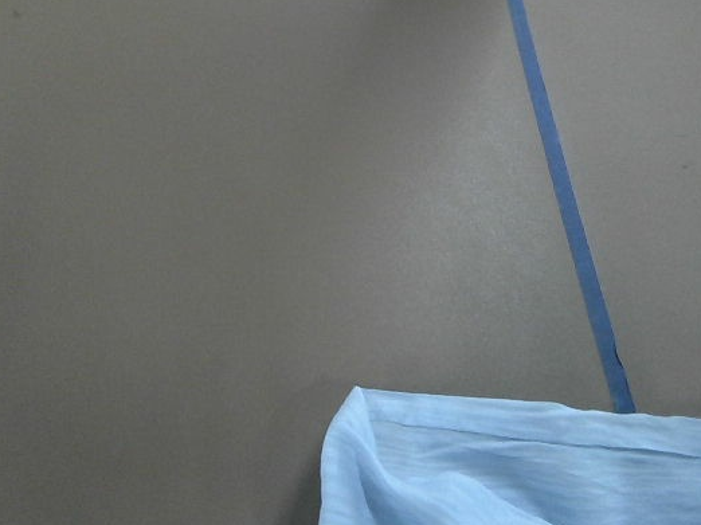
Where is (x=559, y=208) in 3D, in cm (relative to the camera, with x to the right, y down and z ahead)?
(10.6, -2.7, 31.5)

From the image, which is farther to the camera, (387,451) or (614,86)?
(614,86)

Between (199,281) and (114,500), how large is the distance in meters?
0.094

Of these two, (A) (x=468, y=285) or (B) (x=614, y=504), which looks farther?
(A) (x=468, y=285)

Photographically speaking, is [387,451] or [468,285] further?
[468,285]

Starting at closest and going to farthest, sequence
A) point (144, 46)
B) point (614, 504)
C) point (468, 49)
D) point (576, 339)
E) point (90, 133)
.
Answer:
point (614, 504), point (576, 339), point (90, 133), point (144, 46), point (468, 49)

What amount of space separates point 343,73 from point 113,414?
20.6 centimetres

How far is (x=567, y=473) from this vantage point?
0.830ft

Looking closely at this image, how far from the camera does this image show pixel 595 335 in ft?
0.940

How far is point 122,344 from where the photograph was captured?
264 mm

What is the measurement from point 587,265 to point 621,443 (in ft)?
0.285

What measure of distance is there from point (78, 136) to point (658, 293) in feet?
0.955

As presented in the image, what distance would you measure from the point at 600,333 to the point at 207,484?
185mm

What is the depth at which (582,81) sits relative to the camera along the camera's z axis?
35.5 centimetres

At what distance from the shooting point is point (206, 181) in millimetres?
302

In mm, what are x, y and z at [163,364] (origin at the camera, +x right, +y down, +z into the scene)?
(-78, 42, 262)

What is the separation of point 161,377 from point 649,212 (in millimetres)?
252

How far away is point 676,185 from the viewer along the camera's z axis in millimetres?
329

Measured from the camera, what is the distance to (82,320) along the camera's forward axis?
0.267m

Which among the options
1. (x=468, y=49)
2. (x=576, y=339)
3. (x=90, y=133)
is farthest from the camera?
(x=468, y=49)

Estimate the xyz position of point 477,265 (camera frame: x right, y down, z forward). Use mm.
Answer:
(61, 1, 296)

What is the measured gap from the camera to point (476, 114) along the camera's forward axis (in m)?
0.336

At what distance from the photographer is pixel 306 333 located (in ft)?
0.897
